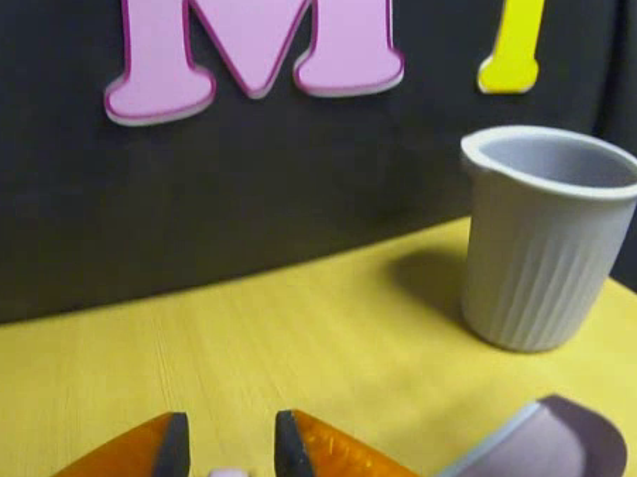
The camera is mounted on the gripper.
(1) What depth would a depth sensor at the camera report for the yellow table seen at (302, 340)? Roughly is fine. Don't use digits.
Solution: Five hundred fifty-five millimetres
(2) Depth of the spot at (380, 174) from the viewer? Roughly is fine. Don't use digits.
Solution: Five hundred seventy-six millimetres
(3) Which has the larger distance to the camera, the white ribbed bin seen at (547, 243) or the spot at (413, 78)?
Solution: The spot at (413, 78)
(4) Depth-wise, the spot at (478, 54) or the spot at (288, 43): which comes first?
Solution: The spot at (288, 43)
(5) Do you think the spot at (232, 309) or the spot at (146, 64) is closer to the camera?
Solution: The spot at (146, 64)
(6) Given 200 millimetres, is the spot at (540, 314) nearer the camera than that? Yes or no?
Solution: No
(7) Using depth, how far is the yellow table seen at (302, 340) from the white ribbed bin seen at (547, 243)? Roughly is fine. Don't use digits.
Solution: Three hundred eighteen millimetres
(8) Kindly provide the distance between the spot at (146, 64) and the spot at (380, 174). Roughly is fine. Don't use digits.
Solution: Three hundred thirty-three millimetres
